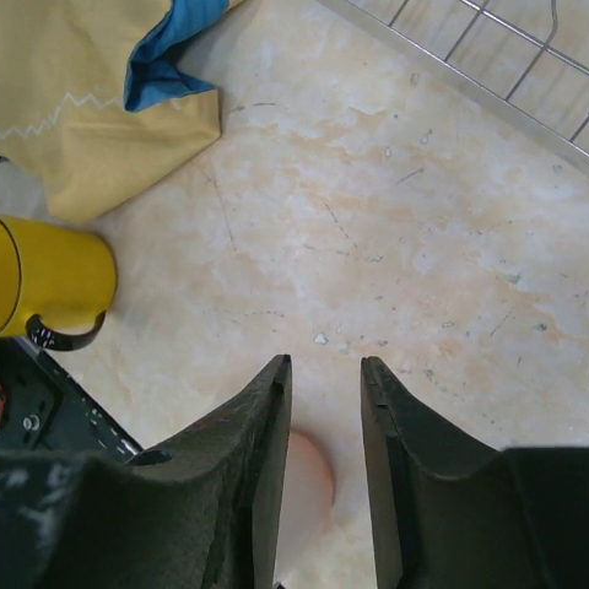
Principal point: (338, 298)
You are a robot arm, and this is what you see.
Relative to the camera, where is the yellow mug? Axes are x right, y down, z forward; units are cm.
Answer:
(-20.4, -1.3, 31.8)
